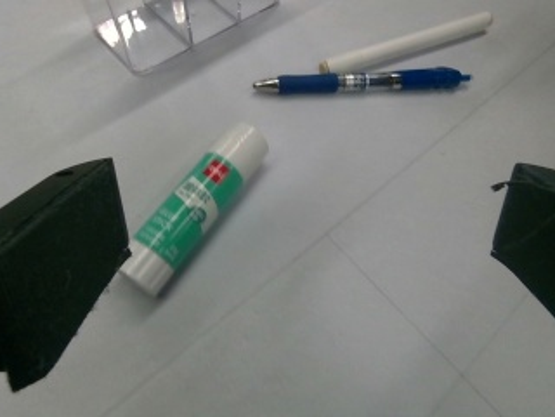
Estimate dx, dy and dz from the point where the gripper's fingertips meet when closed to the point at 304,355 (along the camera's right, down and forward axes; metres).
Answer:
(0.006, 0.073, 0.066)

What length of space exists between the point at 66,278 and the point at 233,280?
0.402 feet

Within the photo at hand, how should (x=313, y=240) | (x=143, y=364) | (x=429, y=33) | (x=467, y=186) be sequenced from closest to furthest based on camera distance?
1. (x=143, y=364)
2. (x=313, y=240)
3. (x=467, y=186)
4. (x=429, y=33)

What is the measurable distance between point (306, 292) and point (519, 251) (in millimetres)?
121

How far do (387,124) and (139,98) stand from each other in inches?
6.22

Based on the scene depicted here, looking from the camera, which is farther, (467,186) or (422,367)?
(467,186)

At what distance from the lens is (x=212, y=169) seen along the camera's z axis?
0.613 ft

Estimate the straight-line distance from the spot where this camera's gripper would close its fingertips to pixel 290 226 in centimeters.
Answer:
9.7

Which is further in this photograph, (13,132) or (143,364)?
(13,132)

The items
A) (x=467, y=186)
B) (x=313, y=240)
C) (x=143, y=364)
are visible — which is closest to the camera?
(x=143, y=364)

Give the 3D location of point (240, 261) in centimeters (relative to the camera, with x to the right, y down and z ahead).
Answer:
(-1.9, 2.7, 19.3)

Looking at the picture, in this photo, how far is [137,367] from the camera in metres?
0.168

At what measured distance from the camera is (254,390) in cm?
16.6

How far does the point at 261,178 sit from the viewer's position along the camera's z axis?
216 millimetres

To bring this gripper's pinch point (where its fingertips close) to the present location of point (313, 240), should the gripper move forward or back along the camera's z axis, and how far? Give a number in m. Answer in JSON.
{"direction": "forward", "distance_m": 0.093}

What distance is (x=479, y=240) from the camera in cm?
20.6

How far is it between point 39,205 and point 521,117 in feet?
0.931

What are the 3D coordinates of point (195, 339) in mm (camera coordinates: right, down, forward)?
(-38, 60, 174)

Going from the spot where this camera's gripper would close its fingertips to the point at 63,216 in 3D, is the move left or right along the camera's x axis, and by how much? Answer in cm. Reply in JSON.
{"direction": "left", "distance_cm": 4.5}

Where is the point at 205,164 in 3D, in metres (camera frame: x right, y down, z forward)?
(-0.036, -0.022, 0.189)

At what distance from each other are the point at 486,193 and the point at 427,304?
0.269 feet

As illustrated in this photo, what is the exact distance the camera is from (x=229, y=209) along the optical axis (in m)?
0.206

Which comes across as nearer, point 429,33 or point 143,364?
point 143,364

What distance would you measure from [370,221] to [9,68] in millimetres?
244

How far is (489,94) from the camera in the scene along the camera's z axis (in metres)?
0.258

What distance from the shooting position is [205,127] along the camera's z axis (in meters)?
0.230

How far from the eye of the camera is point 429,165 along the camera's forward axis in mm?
227
